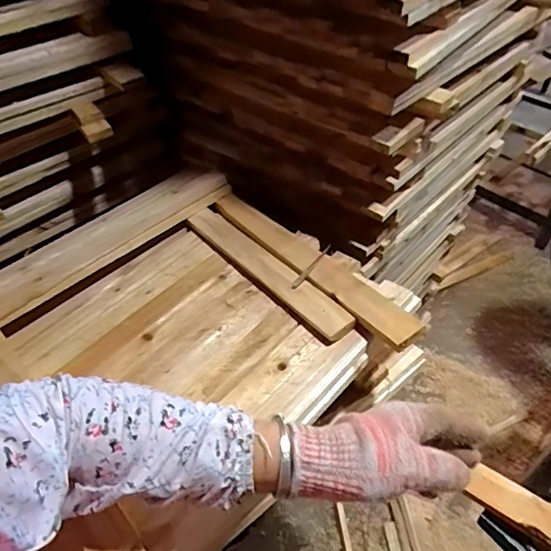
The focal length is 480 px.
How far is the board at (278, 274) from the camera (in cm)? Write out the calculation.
Opposite edges: (199, 212), (344, 335)
Actual size ≈ 26.8 cm
Size in pixels = √((344 - 199)² + (335 - 212)²) = 190 px
Distance from the camera = focal length × actual size / size in pixels = 480 × 26.8 / 190 = 67.7 cm
